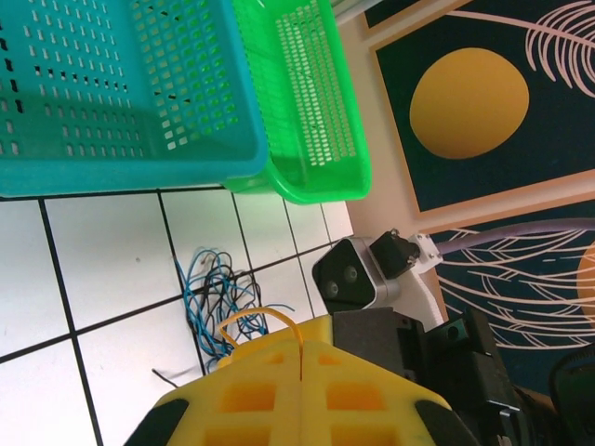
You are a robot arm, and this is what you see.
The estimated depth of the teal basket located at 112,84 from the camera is 32.2 centimetres.
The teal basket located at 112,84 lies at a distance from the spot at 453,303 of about 61.0 centimetres.
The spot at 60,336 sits 24.9 centimetres from the camera.
